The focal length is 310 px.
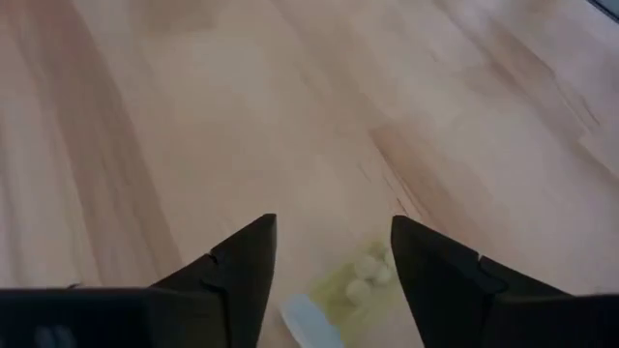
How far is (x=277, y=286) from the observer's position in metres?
0.13

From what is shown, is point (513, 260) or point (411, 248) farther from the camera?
point (513, 260)

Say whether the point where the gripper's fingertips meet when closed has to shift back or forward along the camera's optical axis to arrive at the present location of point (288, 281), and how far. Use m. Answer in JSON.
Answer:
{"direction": "forward", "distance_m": 0.021}

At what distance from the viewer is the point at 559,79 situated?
25.7 centimetres

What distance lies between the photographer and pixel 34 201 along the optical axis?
0.13 metres

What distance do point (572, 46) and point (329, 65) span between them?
0.825ft

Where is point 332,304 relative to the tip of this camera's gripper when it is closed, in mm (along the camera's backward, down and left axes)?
(-20, 34, 2)

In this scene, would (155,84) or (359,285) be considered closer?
(359,285)

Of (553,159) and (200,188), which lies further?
(553,159)

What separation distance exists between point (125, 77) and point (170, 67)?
0.081ft

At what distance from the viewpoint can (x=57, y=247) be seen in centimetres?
12.0

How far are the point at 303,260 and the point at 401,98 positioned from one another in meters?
0.13

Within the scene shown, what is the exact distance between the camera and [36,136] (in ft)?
0.46

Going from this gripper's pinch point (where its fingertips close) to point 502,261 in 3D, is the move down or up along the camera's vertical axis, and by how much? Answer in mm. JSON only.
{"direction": "down", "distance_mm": 24}

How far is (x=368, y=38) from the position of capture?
0.761ft

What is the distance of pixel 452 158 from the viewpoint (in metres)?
0.19

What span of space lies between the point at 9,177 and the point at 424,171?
196 millimetres

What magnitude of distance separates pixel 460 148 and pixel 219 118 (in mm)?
144

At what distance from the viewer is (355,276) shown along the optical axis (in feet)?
0.45

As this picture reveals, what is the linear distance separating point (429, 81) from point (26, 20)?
25.0 cm

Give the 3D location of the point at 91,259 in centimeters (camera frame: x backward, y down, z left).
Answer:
(-12.0, 3.2, 8.5)

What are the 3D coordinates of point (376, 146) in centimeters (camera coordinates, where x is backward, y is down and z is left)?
(-17.9, -1.7, -3.7)

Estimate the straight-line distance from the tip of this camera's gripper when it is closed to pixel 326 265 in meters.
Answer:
0.04

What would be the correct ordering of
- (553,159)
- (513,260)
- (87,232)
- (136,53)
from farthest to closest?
(553,159), (136,53), (513,260), (87,232)

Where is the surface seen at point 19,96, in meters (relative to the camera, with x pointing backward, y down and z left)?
(-0.150, -0.039, 0.142)

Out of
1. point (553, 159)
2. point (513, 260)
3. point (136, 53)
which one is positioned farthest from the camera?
point (553, 159)

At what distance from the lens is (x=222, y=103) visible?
173 mm
